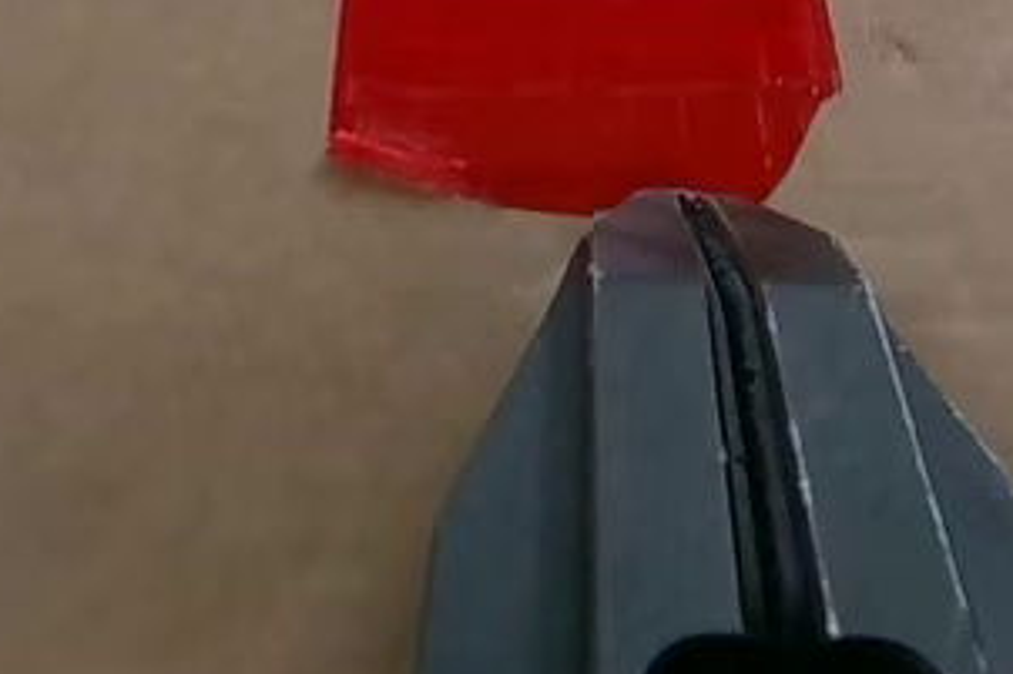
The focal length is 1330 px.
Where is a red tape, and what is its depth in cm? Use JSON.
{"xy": [578, 28], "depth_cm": 11.9}
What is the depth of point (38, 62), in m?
0.116
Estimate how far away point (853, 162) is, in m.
0.114
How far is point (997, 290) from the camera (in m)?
0.106
